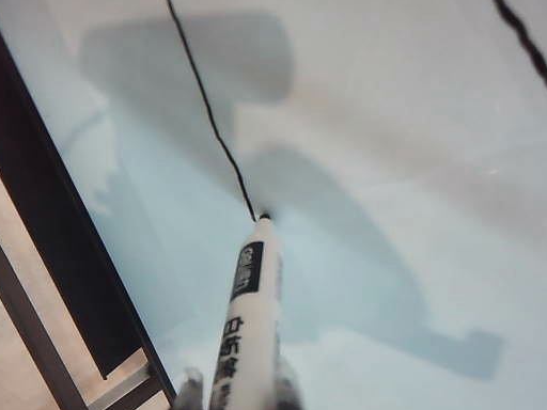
Input: Can you see whether the point at (x=370, y=304) or the point at (x=145, y=349) is farther from the camera?
1) the point at (x=145, y=349) 2) the point at (x=370, y=304)
Output: 1
Input: Checking: how far is the point at (x=123, y=335) from my camera right now?
1) 13 in 2) 5 in 3) 21 in 4) 8 in
Output: 1
Input: how about the point at (x=309, y=351), is it farther than 20 in from the camera
1) No 2) Yes
Output: 1
Input: If you stretched a string from the point at (x=306, y=269) straight to the point at (x=123, y=335), how long would it be?
1) 8 in 2) 2 in 3) 14 in 4) 4 in
Output: 1
Input: Compute the depth of the point at (x=453, y=1) in camera coordinates.
1) 7 in 2) 3 in 3) 4 in
Output: 3
